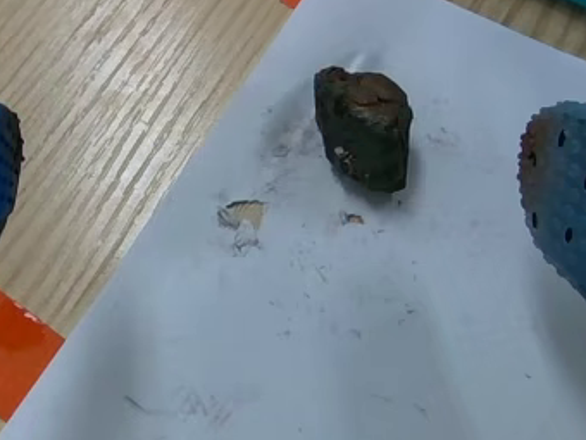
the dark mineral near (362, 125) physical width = 0.02m
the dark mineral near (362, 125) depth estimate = 0.13m
